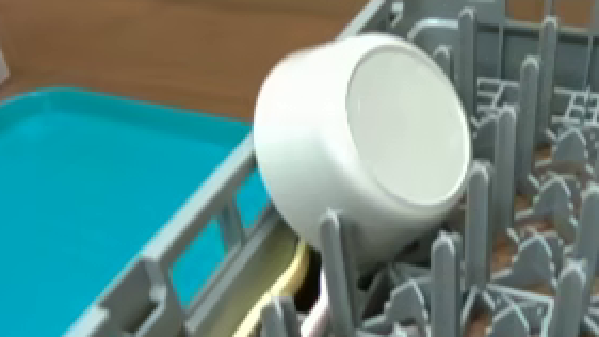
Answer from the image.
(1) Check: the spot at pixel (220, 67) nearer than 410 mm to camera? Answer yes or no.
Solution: no
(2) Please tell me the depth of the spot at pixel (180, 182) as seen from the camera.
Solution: roughly 49.4 cm
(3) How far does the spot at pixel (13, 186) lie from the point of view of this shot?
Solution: roughly 52.0 cm
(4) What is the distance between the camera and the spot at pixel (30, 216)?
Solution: roughly 48.7 cm
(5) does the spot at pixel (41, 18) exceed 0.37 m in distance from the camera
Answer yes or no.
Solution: yes
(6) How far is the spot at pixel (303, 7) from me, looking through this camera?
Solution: roughly 71.2 cm
